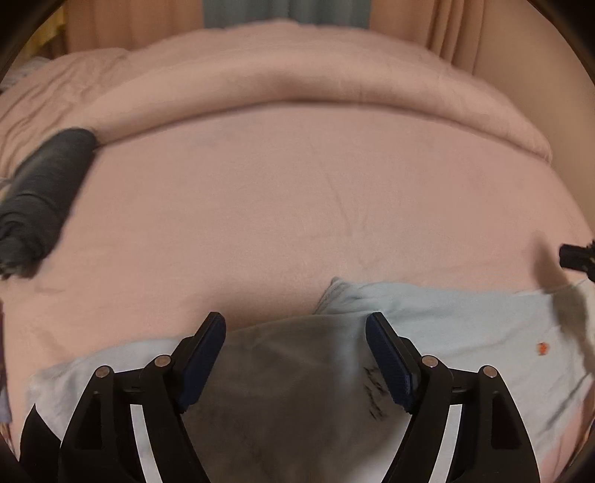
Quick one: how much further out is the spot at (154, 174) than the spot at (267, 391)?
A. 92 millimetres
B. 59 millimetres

A

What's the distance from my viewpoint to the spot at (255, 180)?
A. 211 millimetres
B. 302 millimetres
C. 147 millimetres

A

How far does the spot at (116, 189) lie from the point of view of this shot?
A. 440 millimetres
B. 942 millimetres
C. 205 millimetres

C

